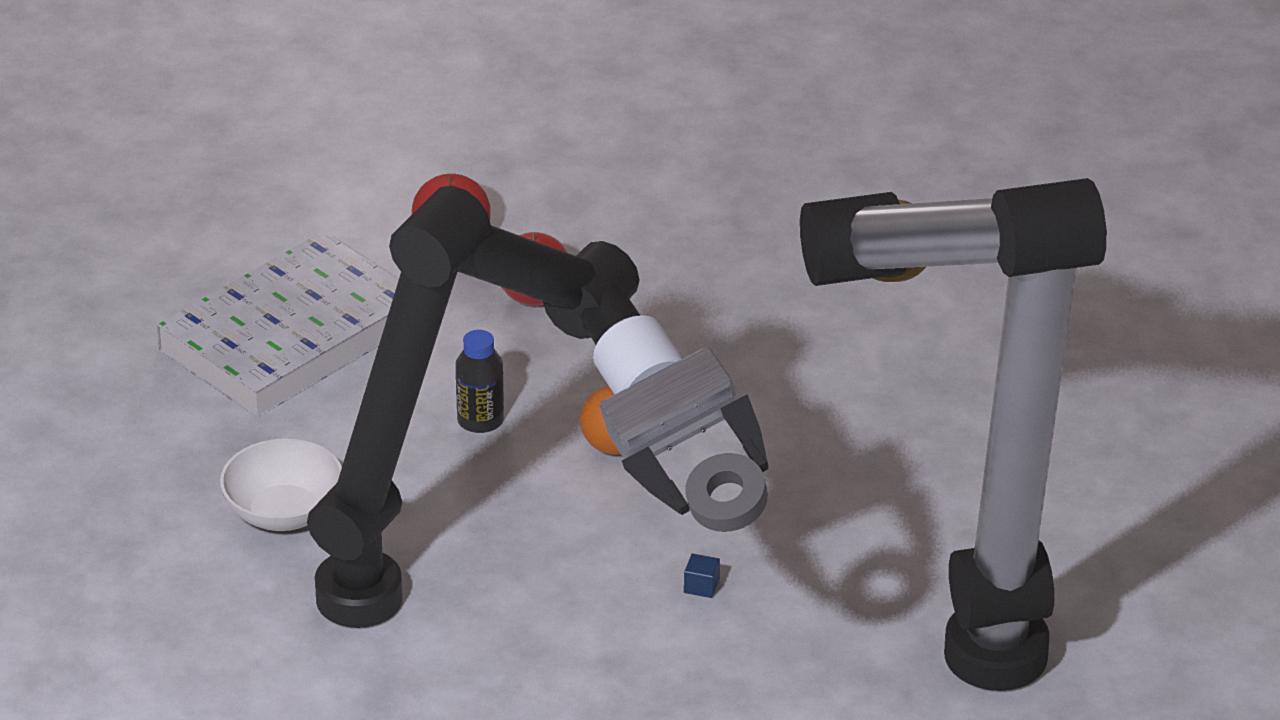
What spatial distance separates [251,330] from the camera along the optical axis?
425.7 centimetres

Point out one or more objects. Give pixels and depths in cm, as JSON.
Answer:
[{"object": "book", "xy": [283, 324], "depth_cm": 426.4}]

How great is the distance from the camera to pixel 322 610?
3.96 metres

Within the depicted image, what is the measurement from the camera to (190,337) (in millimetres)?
4248

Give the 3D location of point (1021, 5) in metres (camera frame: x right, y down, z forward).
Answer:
(0.430, -0.400, 4.774)

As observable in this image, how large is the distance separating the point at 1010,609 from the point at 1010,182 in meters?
0.79

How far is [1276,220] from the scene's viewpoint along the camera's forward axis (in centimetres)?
446.0

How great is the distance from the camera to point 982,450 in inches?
163.95

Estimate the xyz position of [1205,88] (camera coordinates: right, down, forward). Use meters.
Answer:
(0.621, -0.298, 4.648)

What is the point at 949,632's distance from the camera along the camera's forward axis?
3907mm

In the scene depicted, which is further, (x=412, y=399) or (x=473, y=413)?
(x=473, y=413)

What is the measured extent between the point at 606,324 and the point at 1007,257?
40.2 centimetres

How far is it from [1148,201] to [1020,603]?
77.5cm

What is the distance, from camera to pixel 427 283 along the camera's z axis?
3648 millimetres

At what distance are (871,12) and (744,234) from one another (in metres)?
0.44

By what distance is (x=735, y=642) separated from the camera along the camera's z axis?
394.6 centimetres

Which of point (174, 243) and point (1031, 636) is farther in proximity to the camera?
point (174, 243)

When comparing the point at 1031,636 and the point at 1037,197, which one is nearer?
the point at 1037,197
